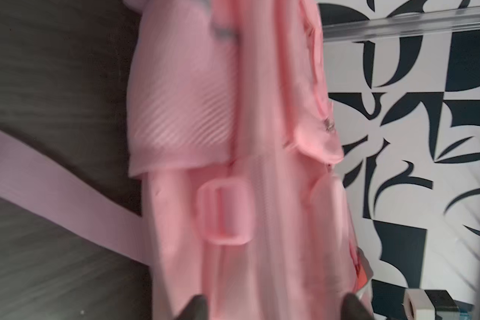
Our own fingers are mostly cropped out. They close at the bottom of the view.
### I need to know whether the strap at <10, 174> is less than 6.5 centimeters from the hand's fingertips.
no

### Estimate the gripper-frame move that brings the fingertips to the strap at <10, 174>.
left 12.9 centimeters; up 2.8 centimeters; forward 5.2 centimeters

